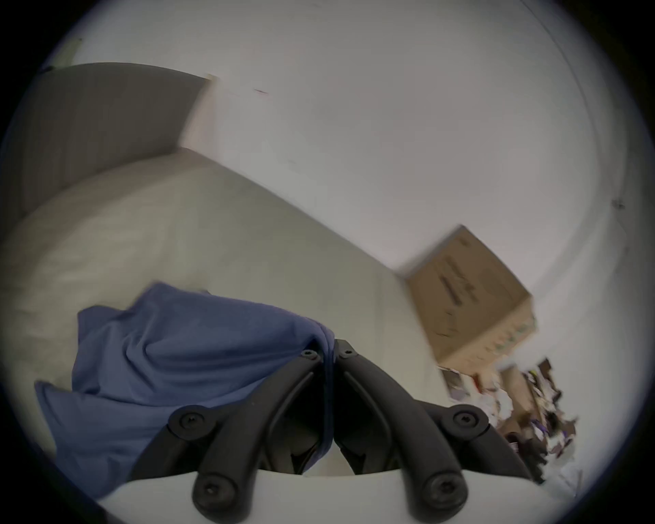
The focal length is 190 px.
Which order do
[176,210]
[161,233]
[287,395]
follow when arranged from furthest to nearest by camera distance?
[176,210] > [161,233] > [287,395]

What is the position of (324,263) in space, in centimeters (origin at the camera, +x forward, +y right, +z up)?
(69.3, -1.2, -0.2)

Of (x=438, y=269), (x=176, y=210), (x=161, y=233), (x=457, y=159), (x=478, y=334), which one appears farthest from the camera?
(x=438, y=269)

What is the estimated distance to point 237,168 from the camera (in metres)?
0.791

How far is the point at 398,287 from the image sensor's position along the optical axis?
0.984 metres

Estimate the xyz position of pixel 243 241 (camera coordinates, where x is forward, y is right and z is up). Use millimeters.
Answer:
(510, -237, 61)

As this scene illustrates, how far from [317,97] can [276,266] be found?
72.4 centimetres

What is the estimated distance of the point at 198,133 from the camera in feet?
2.197

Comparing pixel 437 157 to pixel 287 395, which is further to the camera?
pixel 437 157

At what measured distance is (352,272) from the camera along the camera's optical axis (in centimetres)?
77.7

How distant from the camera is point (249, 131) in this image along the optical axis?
0.700m

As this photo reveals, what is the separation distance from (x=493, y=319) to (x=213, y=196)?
1136mm

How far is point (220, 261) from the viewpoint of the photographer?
41.0 centimetres

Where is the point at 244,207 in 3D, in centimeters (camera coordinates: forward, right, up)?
(63.4, -29.6, 19.8)

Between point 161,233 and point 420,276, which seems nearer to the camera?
point 161,233

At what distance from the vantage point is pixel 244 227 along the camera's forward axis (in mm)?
553

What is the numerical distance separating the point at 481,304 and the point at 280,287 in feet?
2.604

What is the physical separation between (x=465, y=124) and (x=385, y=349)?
1.070 meters

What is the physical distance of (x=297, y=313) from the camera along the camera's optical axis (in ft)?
1.477

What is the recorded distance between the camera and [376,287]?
0.814 metres

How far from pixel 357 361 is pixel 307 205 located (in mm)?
894

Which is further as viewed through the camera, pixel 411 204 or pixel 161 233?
pixel 411 204

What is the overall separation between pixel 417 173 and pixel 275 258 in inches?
29.87
